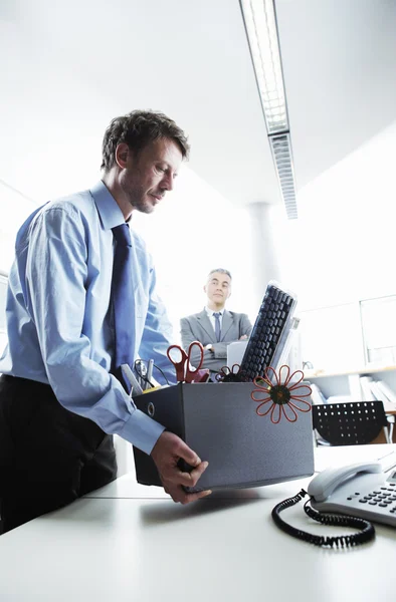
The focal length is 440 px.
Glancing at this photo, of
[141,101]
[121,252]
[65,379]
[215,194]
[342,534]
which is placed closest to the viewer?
[342,534]

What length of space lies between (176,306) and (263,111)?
208 inches

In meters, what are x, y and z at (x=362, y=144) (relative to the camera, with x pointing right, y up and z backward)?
(1.42, 1.35, -3.79)

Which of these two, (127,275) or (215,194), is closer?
(127,275)

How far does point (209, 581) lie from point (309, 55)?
9.90 feet

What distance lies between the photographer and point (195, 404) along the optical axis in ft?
2.60

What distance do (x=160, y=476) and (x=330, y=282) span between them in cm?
702

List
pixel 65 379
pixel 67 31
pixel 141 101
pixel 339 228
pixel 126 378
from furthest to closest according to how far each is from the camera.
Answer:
pixel 339 228
pixel 141 101
pixel 67 31
pixel 126 378
pixel 65 379

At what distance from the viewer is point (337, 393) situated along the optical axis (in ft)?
15.8

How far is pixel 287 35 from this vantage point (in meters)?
2.60

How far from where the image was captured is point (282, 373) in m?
1.09

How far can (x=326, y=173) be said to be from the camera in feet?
14.9

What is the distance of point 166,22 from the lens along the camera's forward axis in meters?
2.46

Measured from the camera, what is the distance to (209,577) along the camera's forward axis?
508mm

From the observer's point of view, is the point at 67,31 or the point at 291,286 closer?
the point at 67,31

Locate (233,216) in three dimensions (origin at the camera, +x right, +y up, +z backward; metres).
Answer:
(0.44, 1.05, -5.42)

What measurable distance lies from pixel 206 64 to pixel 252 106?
553 millimetres

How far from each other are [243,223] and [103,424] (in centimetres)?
442

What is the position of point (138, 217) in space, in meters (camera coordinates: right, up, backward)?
(-0.72, 1.01, -5.23)

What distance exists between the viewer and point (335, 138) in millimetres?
3662

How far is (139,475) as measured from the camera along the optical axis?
38.3 inches

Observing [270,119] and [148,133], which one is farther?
[270,119]

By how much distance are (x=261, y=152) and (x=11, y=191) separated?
8.54 feet
